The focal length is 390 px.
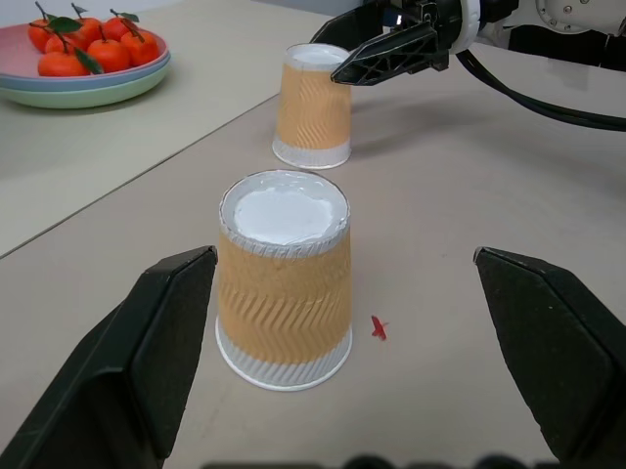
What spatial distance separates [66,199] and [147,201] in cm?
6.2

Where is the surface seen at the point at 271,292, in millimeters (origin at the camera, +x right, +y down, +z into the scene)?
(-17, 23, 159)

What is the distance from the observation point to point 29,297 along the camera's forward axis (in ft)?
0.72

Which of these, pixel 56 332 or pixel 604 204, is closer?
pixel 56 332

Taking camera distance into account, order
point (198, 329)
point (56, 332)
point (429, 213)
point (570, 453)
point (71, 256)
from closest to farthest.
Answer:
point (570, 453)
point (198, 329)
point (56, 332)
point (71, 256)
point (429, 213)

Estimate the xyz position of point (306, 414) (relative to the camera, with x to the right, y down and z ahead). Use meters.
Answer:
(-0.003, 0.082, 0.176)

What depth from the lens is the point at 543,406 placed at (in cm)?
7.4

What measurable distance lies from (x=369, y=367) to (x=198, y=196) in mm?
185

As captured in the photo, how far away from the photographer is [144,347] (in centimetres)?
6.1

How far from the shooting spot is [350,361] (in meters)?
0.20

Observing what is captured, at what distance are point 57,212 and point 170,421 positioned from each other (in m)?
0.27

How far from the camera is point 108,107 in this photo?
40.9 centimetres

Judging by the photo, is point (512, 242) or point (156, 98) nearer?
point (512, 242)

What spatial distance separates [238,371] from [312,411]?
1.64 inches

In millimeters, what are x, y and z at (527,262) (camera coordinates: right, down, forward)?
(47, 6, 83)

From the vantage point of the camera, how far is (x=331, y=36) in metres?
0.33

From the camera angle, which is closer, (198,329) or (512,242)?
(198,329)

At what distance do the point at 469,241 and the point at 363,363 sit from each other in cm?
12.8

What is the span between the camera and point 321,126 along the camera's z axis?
1.048 feet

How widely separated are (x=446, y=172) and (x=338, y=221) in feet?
0.69

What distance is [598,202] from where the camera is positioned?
311 millimetres

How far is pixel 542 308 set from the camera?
74 mm

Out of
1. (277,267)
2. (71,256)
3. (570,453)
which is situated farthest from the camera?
(71,256)
